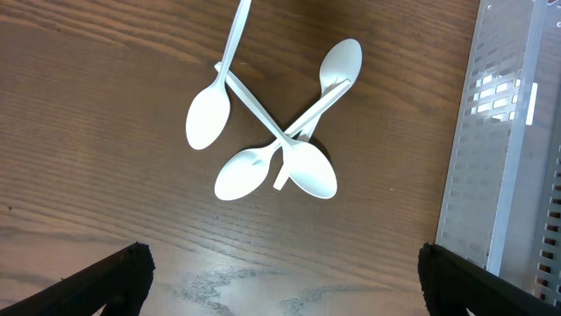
The arm's lateral step to align the jaws with the white plastic spoon seen at column 244, row 171 is four centimetres to the left.
The approach depth from the fingertips to the white plastic spoon seen at column 244, row 171 is about seventeen centimetres.
